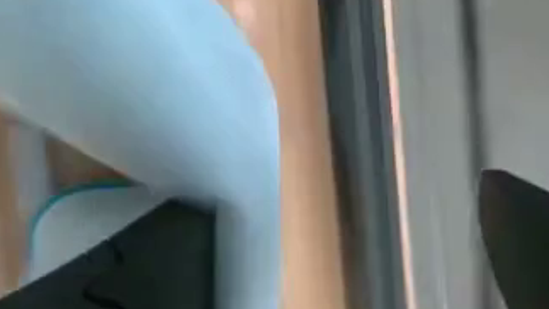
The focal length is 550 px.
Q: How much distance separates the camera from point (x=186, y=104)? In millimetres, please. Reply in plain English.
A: Relative to the camera, point (x=186, y=104) sits at a depth of 89 mm.
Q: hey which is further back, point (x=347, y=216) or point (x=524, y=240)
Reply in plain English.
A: Of point (x=347, y=216) and point (x=524, y=240), the one sitting further away is point (x=347, y=216).
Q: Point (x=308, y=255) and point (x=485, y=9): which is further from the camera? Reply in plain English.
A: Measured from the camera, the farther of point (x=308, y=255) and point (x=485, y=9) is point (x=485, y=9).
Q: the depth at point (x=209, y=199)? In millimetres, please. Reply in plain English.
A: From the viewpoint of this photo, point (x=209, y=199) is 92 mm away.
